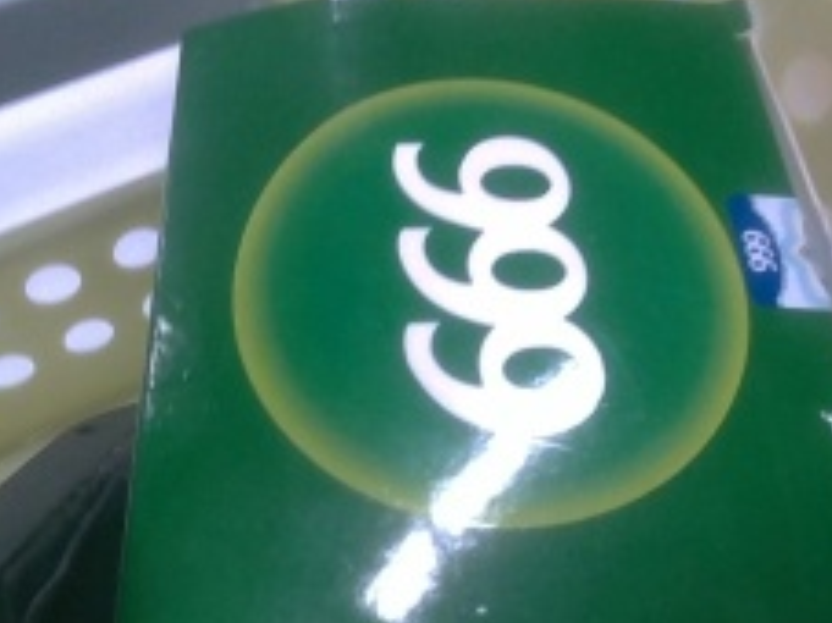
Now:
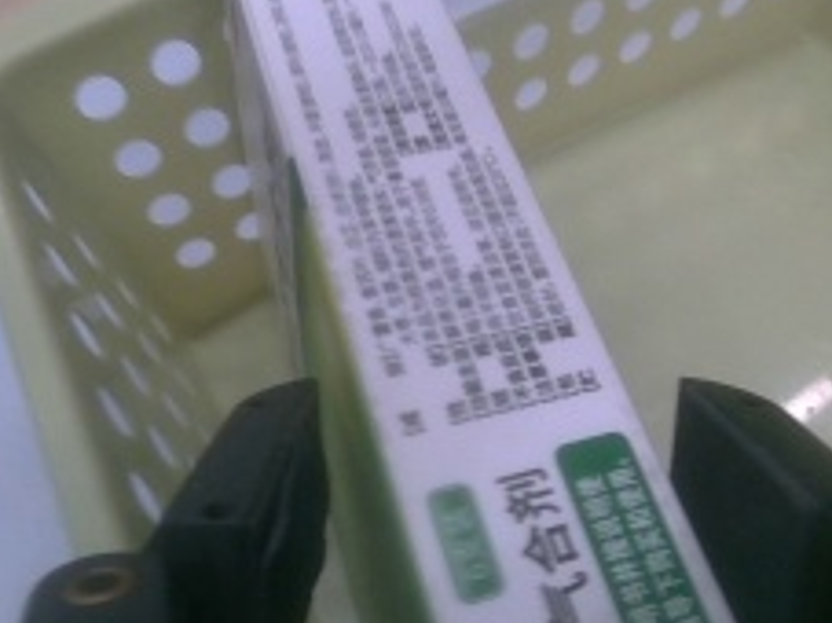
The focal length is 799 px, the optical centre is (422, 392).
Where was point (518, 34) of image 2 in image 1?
[120, 240]
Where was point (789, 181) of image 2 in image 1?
hidden
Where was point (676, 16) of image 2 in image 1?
hidden
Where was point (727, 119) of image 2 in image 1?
hidden
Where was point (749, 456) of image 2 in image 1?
on the gripper
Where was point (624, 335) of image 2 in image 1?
out of view
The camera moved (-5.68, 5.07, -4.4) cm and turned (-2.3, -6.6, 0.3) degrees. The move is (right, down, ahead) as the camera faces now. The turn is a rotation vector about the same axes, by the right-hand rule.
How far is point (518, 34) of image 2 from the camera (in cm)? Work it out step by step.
Match in image 1: (120, 240)
Lens distortion: small
Without the rotation = (120, 240) rotated by (2.3, 6.6, -0.3) degrees = (218, 214)
Shift in x = 218 − 518 = -300 px
Pixels from centre = 218 − 422 = -204 px
Depth = (focal length × move right − pixels from centre × move ahead) / shift = (799 × (-5.68) − (-204) × (-4.4)) / (-300) = (-4538.32 − 897.6) / (-300) = -5435.92 / (-300) = 18.1 cm
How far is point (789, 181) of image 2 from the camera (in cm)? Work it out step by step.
Match in image 1: hidden, so can't triangulate
Depth ≈ 20.2 cm
